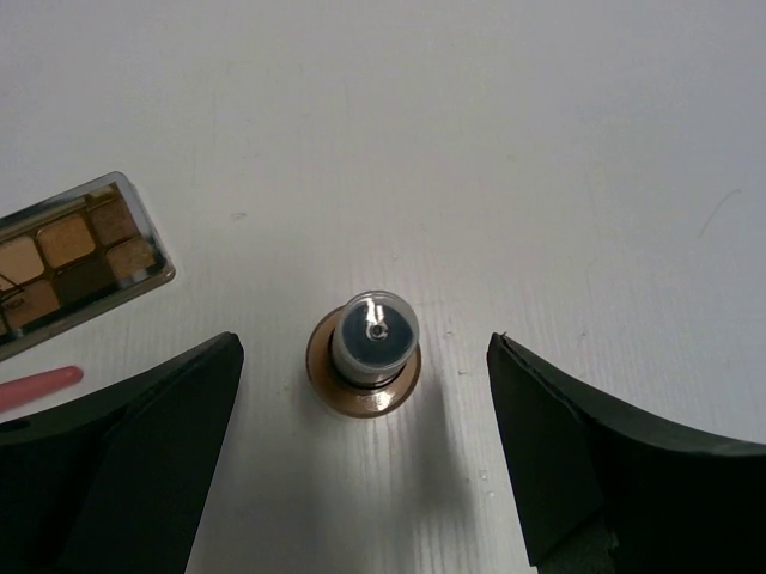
**Question:** Give the straight-line distance between the coral-pink brush stick located at <19, 391> and the tool tip.
**Answer:** 133 millimetres

**Question:** Relative to the gripper, is the brown palette located at <80, 251> on the left? Answer yes or no.
**Answer:** yes

**Question:** What's the forward offset of the brown palette located at <80, 251> from the fingertips along the tool axis?
**Answer:** 53 millimetres

